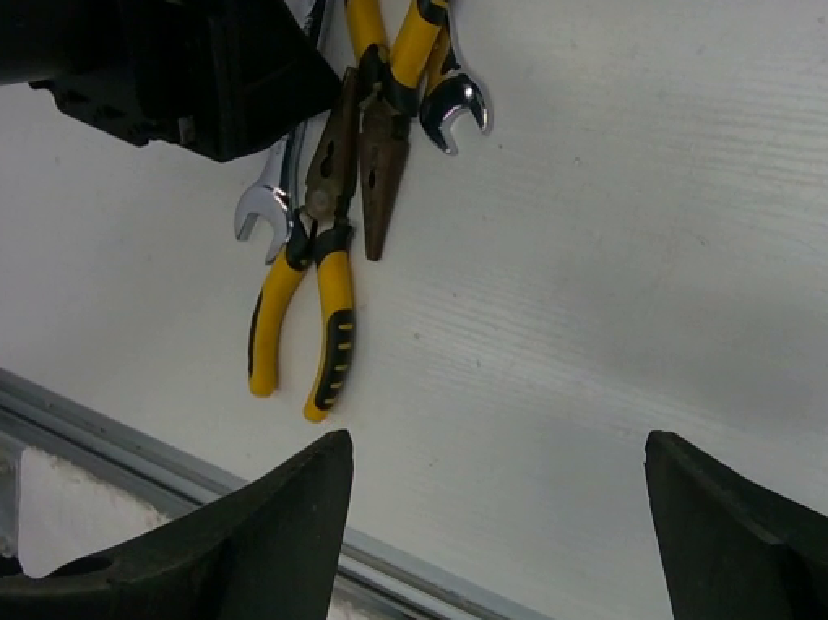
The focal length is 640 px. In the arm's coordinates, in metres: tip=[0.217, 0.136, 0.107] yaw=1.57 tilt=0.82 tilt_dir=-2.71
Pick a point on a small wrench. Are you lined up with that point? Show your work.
Small wrench: at (455, 91)
Going straight down, the gripper lands at: (622, 370)
Gap right in the picture ≈ -0.069 m
Gap up in the picture ≈ 0.116 m
Picture right, in the arm's axes = (cos(yaw), sin(yaw)) = (cos(1.57), sin(1.57)) = (0.001, 1.000)
Picture up, in the arm's axes = (-sin(yaw), cos(yaw)) = (-1.000, 0.001)
Move = gap right × picture right + gap up × picture up = -0.069 × (0.001, 1.000) + 0.116 × (-1.000, 0.001) = (-0.116, -0.069) m
Target = tip + move = (0.217, 0.136) + (-0.116, -0.069) = (0.101, 0.067) m
Distance to move = √((-0.116)² + (-0.069)²) = 0.135 m
Lined up (within 0.02 m)? 0.135 ≥ 0.02, so no
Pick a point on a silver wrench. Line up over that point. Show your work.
Silver wrench: at (271, 197)
Going straight down, the gripper lands at: (622, 370)
Gap right in the picture ≈ -0.174 m
Gap up in the picture ≈ 0.079 m
Picture right, in the arm's axes = (cos(yaw), sin(yaw)) = (cos(1.57), sin(1.57)) = (0.001, 1.000)
Picture up, in the arm's axes = (-sin(yaw), cos(yaw)) = (-1.000, 0.001)
Move = gap right × picture right + gap up × picture up = -0.174 × (0.001, 1.000) + 0.079 × (-1.000, 0.001) = (-0.079, -0.174) m
Target = tip + move = (0.217, 0.136) + (-0.079, -0.174) = (0.138, -0.038) m
Distance to move = √((-0.079)² + (-0.174)²) = 0.191 m
Lined up already (within 0.02 m)? 0.191 ≥ 0.02, so no
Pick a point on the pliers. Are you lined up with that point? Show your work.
Pliers: at (332, 171)
Going straight down, the gripper lands at: (622, 370)
Gap right in the picture ≈ -0.135 m
Gap up in the picture ≈ 0.088 m
Picture right, in the arm's axes = (cos(yaw), sin(yaw)) = (cos(1.57), sin(1.57)) = (0.001, 1.000)
Picture up, in the arm's axes = (-sin(yaw), cos(yaw)) = (-1.000, 0.001)
Move = gap right × picture right + gap up × picture up = -0.135 × (0.001, 1.000) + 0.088 × (-1.000, 0.001) = (-0.088, -0.135) m
Target = tip + move = (0.217, 0.136) + (-0.088, -0.135) = (0.129, 0.001) m
Distance to move = √((-0.088)² + (-0.135)²) = 0.161 m
Lined up (within 0.02 m)? 0.161 ≥ 0.02, so no
